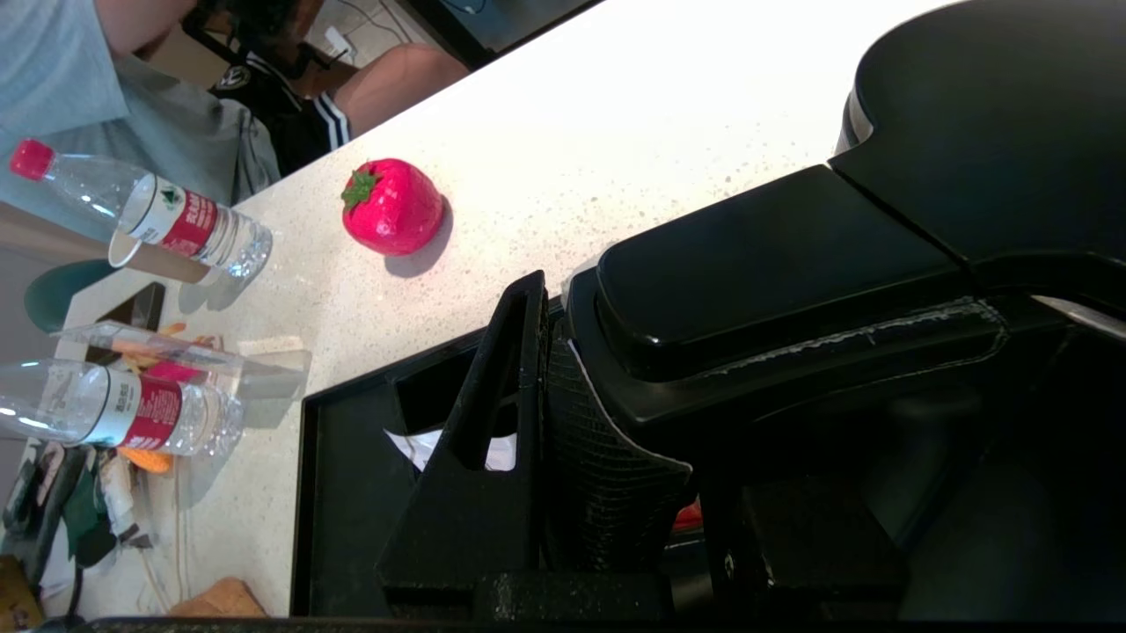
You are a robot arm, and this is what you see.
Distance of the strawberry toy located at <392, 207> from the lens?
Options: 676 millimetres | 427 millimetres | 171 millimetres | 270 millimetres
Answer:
427 millimetres
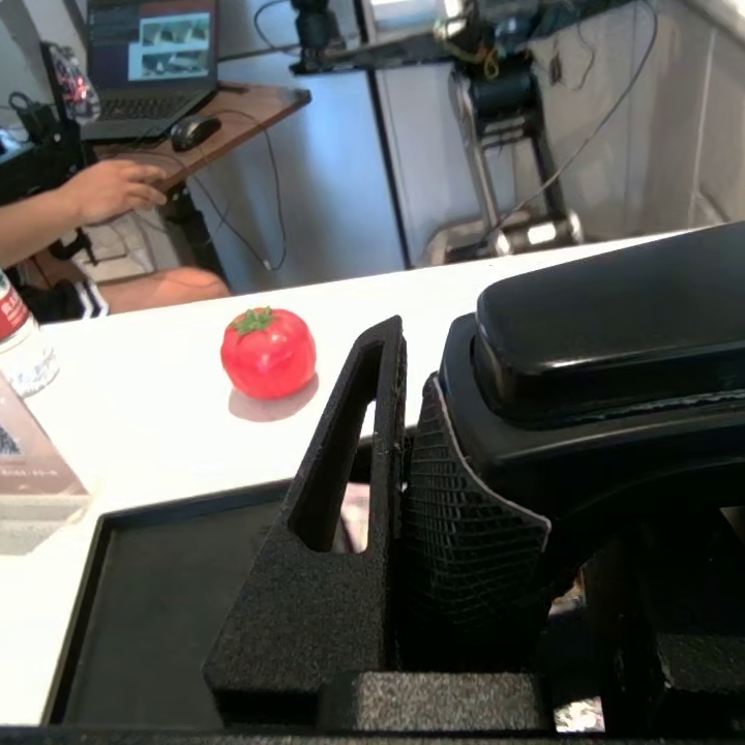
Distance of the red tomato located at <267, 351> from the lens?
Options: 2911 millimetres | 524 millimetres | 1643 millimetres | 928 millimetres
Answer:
524 millimetres
